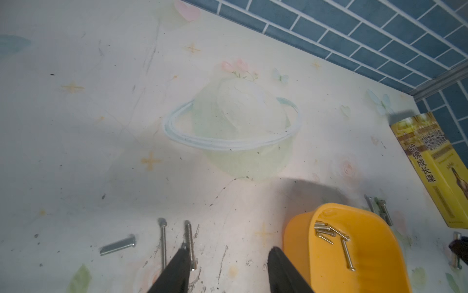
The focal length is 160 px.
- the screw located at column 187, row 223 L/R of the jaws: left
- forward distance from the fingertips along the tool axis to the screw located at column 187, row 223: 3.5 in
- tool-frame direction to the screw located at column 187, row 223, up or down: down
